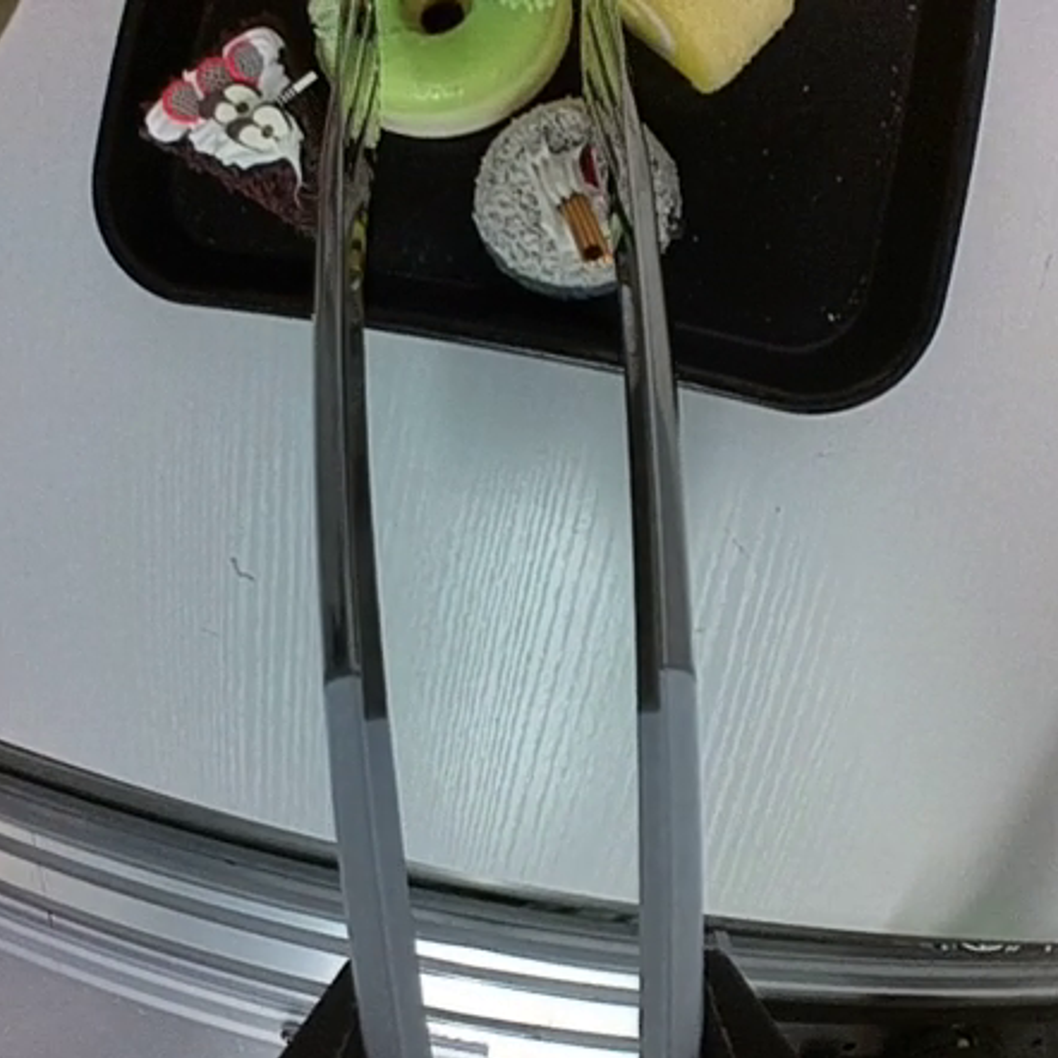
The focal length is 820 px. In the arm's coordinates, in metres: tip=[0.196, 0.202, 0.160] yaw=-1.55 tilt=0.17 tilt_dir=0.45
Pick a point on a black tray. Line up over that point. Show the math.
Black tray: pixel (824, 166)
Where the gripper would land: (575, 584)
Offset right in the picture: about 0.072 m
Offset up in the picture: about 0.127 m
Picture right, in the arm's axes = (cos(yaw), sin(yaw)) = (cos(-1.55), sin(-1.55)) = (0.021, -1.000)
Picture up, in the arm's axes = (-sin(yaw), cos(yaw)) = (1.000, 0.021)
Move = offset right * picture right + offset up * picture up = 0.072 * (0.021, -1.000) + 0.127 * (1.000, 0.021) = (0.129, -0.069) m
Goal = tip + move = (0.196, 0.202) + (0.129, -0.069) = (0.325, 0.133) m
Length of the move = sqrt(0.129^2 + (-0.069)^2) = 0.146 m
Lined up to begin with (within 0.02 m)? 0.146 >= 0.02, so no
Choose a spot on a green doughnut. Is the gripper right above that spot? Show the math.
Green doughnut: pixel (455, 82)
Where the gripper would land: (575, 584)
Offset right in the picture: about -0.028 m
Offset up in the picture: about 0.141 m
Picture right, in the arm's axes = (cos(yaw), sin(yaw)) = (cos(-1.55), sin(-1.55)) = (0.021, -1.000)
Picture up, in the arm's axes = (-sin(yaw), cos(yaw)) = (1.000, 0.021)
Move = offset right * picture right + offset up * picture up = -0.028 * (0.021, -1.000) + 0.141 * (1.000, 0.021) = (0.140, 0.031) m
Goal = tip + move = (0.196, 0.202) + (0.140, 0.031) = (0.336, 0.233) m
Length of the move = sqrt(0.140^2 + 0.031^2) = 0.143 m
Lined up (within 0.02 m)? 0.143 >= 0.02, so no
